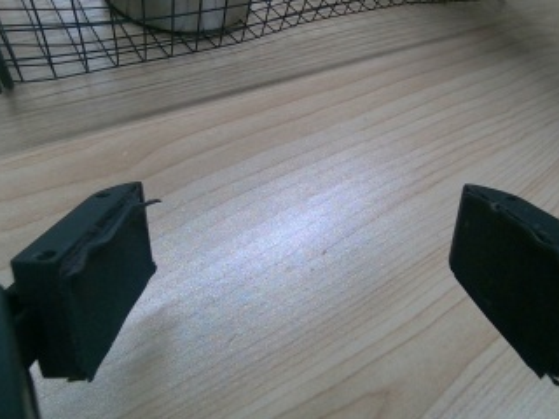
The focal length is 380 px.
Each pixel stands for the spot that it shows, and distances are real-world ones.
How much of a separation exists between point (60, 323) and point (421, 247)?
0.470ft

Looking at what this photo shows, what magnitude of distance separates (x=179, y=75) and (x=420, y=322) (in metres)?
0.159

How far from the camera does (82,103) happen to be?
168mm

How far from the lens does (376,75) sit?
22.4 centimetres

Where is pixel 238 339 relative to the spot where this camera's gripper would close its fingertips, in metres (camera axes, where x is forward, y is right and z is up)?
(0.020, -0.024, -0.043)

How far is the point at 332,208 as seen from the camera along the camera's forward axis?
0.550ft

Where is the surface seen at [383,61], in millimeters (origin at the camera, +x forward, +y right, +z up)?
(232, 64, 90)

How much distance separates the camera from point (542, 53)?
11.13 inches

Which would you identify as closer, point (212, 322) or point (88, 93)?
point (212, 322)

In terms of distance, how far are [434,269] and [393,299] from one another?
2.5 centimetres

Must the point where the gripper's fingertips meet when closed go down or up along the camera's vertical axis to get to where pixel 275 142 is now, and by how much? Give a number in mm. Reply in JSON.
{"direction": "up", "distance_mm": 34}

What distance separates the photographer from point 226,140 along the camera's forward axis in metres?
0.175

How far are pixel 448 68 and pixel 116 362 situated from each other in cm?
24.6

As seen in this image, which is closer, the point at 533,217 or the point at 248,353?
the point at 533,217

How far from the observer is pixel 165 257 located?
0.141 meters

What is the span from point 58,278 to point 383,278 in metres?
0.123

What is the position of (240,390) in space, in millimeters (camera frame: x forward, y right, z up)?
(123, -13, -59)

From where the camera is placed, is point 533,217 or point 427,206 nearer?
point 533,217

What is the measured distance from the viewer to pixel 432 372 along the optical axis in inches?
5.49

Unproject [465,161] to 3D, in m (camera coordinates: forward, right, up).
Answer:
(0.202, 0.099, 0.026)

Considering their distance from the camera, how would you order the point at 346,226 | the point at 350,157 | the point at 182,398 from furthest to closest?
the point at 350,157 > the point at 346,226 > the point at 182,398

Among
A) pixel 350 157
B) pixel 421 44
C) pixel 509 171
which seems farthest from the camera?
pixel 421 44

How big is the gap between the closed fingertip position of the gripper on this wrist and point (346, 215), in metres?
0.059

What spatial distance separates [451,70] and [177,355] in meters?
0.232

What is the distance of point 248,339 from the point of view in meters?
0.132

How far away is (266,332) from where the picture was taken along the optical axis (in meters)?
0.134

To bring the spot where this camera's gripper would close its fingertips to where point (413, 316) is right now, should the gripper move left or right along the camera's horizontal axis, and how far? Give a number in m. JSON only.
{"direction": "right", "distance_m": 0.043}
